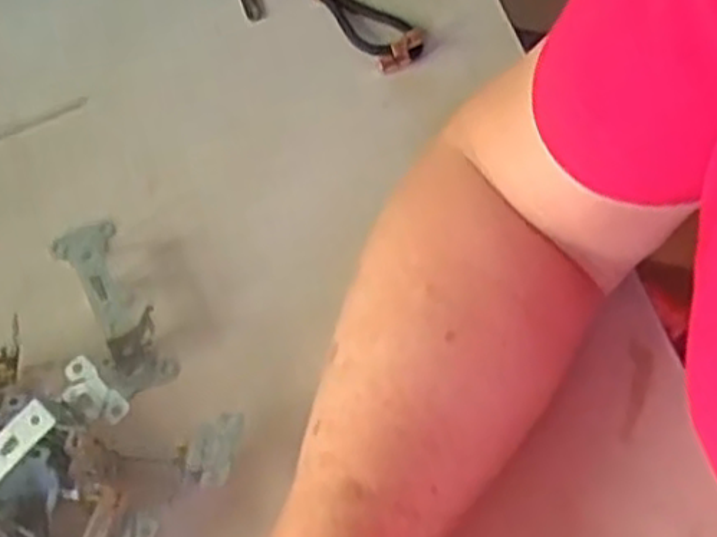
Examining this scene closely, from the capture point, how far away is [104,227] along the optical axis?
1.623 ft

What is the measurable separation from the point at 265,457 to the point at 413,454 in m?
0.086

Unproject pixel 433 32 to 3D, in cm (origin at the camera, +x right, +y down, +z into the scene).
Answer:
(4.4, -13.9, 56.9)

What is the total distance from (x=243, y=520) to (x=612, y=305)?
189 mm

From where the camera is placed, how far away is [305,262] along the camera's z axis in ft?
1.582

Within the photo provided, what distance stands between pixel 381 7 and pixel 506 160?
0.236 meters

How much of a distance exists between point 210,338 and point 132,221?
0.091 m

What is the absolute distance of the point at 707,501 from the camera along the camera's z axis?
0.389 metres

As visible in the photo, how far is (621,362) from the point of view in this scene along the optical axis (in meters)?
0.427

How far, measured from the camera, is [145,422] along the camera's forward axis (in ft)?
1.400

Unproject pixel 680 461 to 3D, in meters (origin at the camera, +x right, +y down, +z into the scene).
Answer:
(0.135, 0.081, 0.403)

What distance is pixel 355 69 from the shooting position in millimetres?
557

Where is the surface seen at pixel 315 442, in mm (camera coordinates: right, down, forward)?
(-16, 64, 355)

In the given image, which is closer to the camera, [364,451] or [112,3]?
[364,451]

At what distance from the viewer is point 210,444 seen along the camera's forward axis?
395mm

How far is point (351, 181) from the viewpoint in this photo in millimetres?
506

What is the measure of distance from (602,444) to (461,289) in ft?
0.318

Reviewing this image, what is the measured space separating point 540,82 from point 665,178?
0.060 m

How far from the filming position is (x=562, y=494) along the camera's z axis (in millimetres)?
387

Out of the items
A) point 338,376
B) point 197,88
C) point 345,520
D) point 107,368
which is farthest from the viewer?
point 197,88

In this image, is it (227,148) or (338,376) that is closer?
(338,376)

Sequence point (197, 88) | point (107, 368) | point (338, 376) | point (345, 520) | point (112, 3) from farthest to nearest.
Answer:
point (112, 3) → point (197, 88) → point (107, 368) → point (338, 376) → point (345, 520)

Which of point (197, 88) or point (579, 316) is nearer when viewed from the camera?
point (579, 316)
